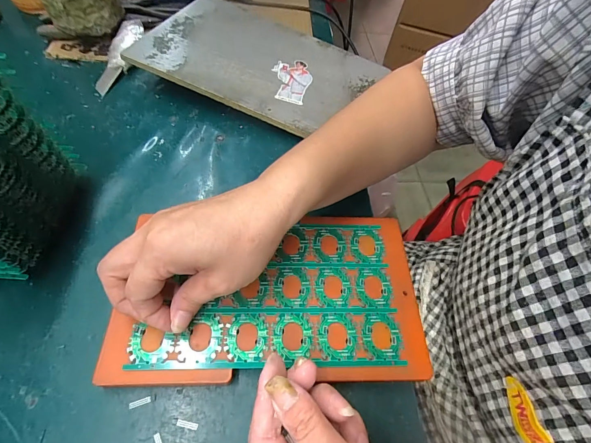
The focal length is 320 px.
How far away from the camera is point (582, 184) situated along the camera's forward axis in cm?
16.6

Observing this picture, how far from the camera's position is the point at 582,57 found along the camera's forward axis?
18.1 centimetres

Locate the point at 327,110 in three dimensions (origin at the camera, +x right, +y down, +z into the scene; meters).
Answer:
(0.039, -0.136, 0.390)

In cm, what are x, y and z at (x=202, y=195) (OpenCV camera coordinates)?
(-9.5, -2.6, 32.6)

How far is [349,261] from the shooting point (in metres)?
0.277

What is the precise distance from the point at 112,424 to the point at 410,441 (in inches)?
8.10

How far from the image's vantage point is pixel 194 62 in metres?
0.390

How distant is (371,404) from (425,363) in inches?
1.96

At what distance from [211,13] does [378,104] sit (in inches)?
12.85

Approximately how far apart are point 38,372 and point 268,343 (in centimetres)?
16.7

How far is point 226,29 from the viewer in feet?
1.450

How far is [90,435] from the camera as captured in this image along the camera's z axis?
214 mm

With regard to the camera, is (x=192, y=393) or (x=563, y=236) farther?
(x=192, y=393)

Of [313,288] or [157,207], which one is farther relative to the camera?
[157,207]

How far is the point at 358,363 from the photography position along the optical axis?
0.768ft

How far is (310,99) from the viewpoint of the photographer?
39.6 cm

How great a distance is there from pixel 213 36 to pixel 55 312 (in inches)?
14.62

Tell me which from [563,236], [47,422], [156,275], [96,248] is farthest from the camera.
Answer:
[96,248]

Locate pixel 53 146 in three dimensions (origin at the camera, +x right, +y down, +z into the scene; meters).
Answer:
(-0.215, -0.067, 0.285)

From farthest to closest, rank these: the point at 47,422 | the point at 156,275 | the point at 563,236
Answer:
the point at 47,422 → the point at 156,275 → the point at 563,236

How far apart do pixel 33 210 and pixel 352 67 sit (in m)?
0.410

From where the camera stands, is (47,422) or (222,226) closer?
(222,226)

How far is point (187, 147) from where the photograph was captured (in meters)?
0.361
